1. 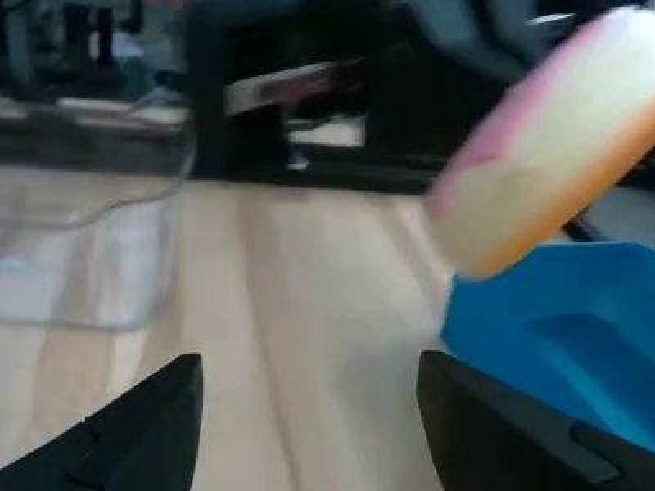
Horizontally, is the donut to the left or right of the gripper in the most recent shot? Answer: right
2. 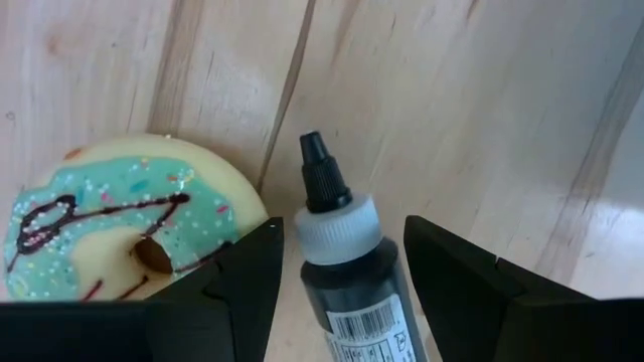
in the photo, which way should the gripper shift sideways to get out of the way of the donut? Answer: right
